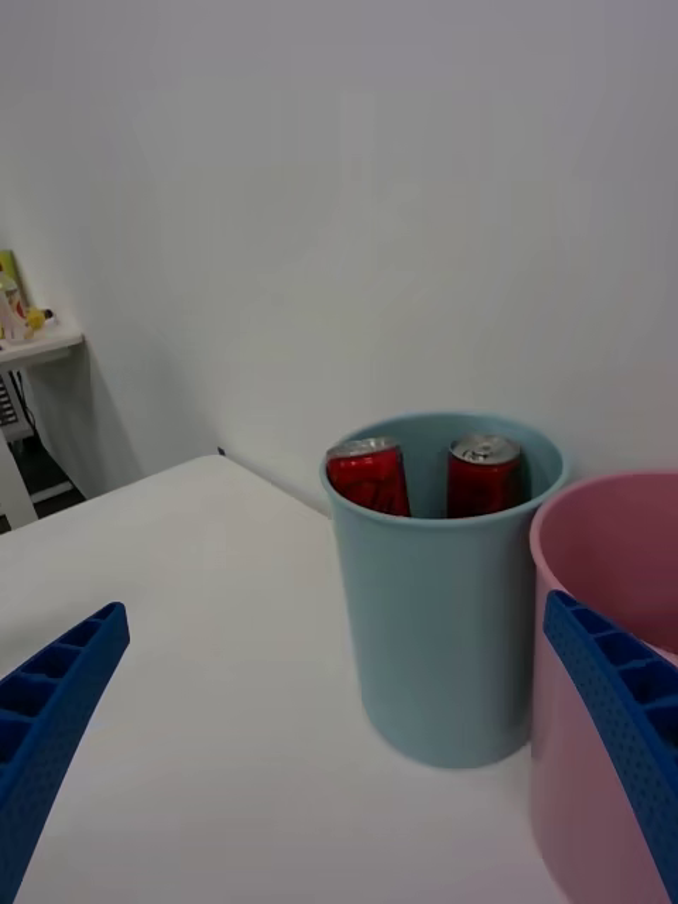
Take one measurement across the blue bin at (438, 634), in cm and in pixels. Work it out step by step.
Real span ≈ 26.5 cm
Edges: (400, 752), (454, 413)
Span in pixels = √((454 - 400)² + (752 - 413)²) = 343 px
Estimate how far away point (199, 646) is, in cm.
55.6
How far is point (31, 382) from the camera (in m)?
2.680
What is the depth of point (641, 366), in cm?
35.5
